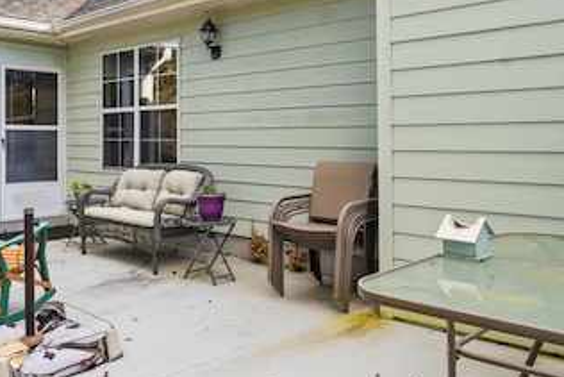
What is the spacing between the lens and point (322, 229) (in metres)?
4.14

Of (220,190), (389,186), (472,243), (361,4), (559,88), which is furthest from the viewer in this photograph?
(220,190)

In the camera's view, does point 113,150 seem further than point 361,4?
Yes

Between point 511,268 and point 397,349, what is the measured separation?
1.46 m

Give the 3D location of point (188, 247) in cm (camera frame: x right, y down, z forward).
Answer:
(-106, 64, 593)

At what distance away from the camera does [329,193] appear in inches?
182

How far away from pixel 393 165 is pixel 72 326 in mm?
2346

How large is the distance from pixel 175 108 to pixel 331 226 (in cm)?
249

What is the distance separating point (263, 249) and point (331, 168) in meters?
1.21

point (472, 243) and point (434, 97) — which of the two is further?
point (434, 97)

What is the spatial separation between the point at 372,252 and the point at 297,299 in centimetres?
71

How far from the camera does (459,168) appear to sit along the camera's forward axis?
11.9 feet

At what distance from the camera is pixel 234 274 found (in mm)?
5033

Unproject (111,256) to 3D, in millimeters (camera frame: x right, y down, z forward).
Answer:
(-1821, 714, 5570)

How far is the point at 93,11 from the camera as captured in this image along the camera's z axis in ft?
20.5

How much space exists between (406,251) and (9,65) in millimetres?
5465

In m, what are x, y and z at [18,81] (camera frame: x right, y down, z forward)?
(-3.51, -1.42, 6.61)

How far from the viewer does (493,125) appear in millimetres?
3489

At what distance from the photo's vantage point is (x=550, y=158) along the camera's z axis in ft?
10.9

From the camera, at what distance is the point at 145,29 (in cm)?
610

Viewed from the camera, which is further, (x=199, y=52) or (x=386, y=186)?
(x=199, y=52)

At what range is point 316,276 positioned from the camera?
4.88 meters

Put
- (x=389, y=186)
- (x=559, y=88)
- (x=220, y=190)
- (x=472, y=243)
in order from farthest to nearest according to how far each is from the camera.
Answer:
(x=220, y=190), (x=389, y=186), (x=559, y=88), (x=472, y=243)
